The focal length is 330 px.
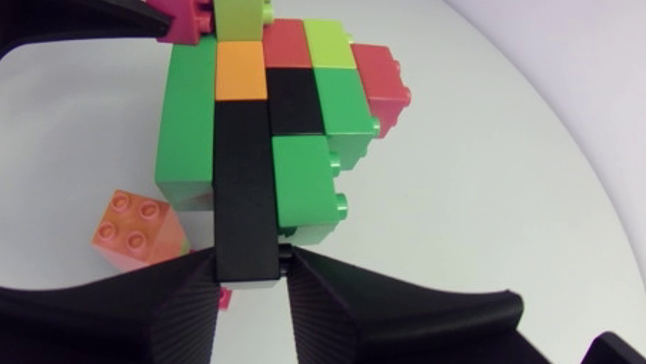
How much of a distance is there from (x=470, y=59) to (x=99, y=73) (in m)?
0.499

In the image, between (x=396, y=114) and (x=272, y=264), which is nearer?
(x=272, y=264)

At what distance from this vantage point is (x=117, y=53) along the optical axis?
0.892 ft

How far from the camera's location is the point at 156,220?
0.129 m

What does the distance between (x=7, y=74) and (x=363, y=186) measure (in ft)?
1.308

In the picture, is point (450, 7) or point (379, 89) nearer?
point (379, 89)

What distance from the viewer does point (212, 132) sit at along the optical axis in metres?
0.115

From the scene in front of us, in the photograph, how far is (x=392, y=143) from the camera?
0.965 ft

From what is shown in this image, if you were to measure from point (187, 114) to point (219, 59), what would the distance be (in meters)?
0.031

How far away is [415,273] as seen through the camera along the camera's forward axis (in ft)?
0.758

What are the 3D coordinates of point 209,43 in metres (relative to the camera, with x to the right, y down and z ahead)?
(-0.050, -0.063, 0.131)

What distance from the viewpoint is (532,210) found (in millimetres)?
305

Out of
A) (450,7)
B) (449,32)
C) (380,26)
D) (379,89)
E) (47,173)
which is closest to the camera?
(379,89)

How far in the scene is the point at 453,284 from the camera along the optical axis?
234mm

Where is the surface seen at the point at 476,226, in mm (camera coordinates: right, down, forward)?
(141, 40, 270)

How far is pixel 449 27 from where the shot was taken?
0.490 meters

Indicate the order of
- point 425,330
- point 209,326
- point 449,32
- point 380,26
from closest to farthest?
point 425,330, point 209,326, point 380,26, point 449,32

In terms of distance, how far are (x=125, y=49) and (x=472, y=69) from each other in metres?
0.458

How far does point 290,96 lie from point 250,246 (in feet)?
0.202

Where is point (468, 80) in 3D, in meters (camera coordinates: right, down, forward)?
(0.205, -0.134, 0.403)

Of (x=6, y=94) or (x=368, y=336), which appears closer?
(x=368, y=336)

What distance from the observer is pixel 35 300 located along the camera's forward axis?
3.5 cm

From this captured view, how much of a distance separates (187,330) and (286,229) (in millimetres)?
52
